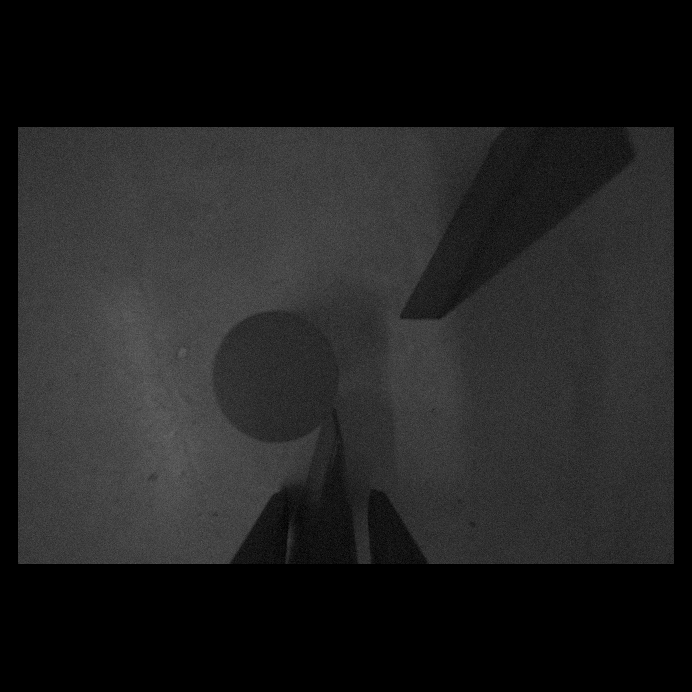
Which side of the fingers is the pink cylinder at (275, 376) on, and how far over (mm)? left: 13
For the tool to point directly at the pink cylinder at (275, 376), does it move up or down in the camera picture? up
